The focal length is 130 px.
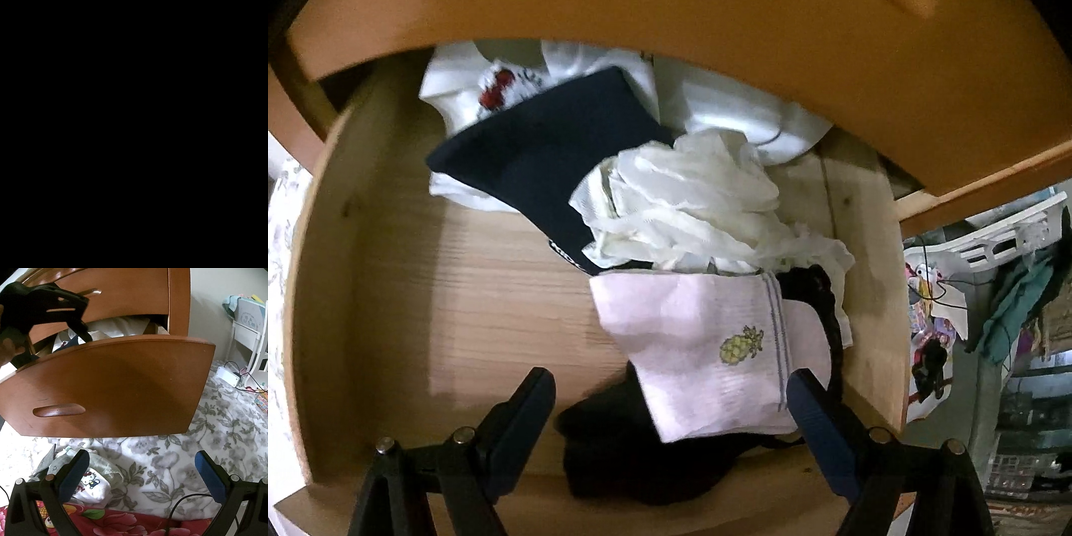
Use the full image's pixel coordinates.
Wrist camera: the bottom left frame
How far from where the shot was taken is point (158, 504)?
0.197 m

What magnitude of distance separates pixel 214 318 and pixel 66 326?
68.4cm

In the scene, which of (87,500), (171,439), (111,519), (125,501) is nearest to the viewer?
(111,519)

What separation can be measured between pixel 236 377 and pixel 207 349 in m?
0.494

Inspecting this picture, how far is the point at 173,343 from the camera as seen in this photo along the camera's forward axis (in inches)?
3.65

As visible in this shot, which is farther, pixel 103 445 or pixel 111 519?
pixel 103 445

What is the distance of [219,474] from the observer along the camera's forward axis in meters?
0.059

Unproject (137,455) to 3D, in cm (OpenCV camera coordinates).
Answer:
(0.7, 13.0, 28.7)

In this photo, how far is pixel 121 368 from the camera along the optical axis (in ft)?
0.364

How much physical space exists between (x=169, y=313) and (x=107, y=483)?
14.41 inches

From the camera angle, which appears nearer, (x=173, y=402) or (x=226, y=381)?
(x=173, y=402)

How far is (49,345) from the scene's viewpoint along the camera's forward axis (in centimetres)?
32.0

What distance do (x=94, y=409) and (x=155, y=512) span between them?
0.213 metres

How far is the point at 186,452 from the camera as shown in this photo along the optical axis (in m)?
0.277

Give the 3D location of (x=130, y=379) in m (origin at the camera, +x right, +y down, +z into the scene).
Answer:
(-0.003, -0.022, 0.119)

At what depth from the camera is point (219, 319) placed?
1.516ft

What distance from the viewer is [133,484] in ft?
0.778
